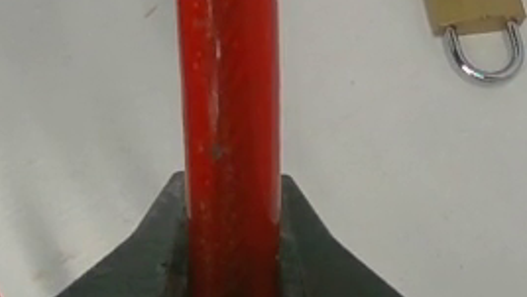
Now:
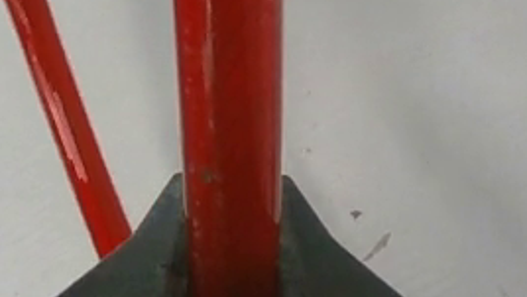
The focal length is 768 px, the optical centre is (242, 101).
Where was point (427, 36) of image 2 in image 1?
hidden
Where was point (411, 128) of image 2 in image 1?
hidden
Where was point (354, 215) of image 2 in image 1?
out of view
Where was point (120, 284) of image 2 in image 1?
on the gripper
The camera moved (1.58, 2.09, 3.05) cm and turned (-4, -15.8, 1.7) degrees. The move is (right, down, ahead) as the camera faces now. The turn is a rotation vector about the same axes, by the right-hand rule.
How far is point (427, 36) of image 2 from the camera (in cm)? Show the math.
In image 1: hidden, so can't triangulate
Depth ≈ 33.9 cm
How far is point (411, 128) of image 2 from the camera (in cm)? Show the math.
In image 1: hidden, so can't triangulate
Depth ≈ 32.7 cm
